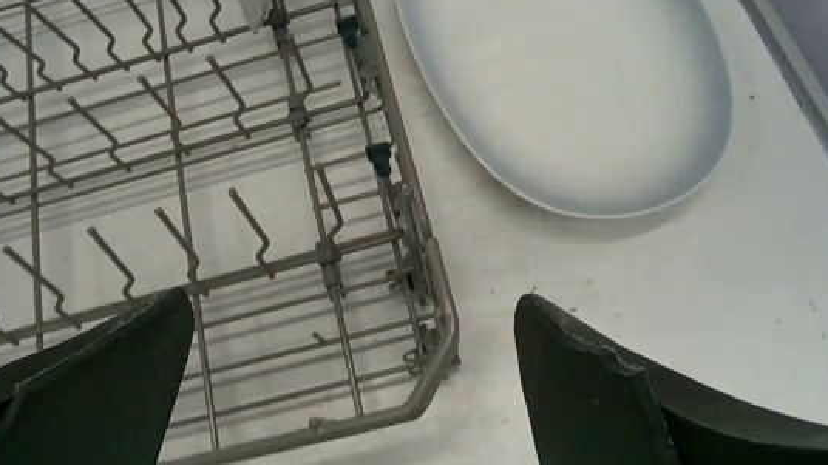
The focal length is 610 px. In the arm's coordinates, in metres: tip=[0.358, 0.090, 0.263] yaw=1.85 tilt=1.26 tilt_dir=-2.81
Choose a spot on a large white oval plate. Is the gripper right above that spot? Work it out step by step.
Large white oval plate: at (564, 42)
Spot straight below the gripper: (434, 408)
Offset right in the image: about 0.104 m
Offset up in the image: about 0.256 m
Image right, in the arm's axes = (cos(yaw), sin(yaw)) = (cos(1.85), sin(1.85)) = (-0.276, 0.961)
Image up, in the arm's axes = (-sin(yaw), cos(yaw)) = (-0.961, -0.276)
Move = offset right * image right + offset up * image up = 0.104 * (-0.276, 0.961) + 0.256 * (-0.961, -0.276) = (-0.275, 0.029) m
Target = tip + move = (0.358, 0.090) + (-0.275, 0.029) = (0.083, 0.119) m
Length of the move = sqrt((-0.275)^2 + 0.029^2) = 0.277 m
Lined up (within 0.02 m)? 0.277 >= 0.02, so no
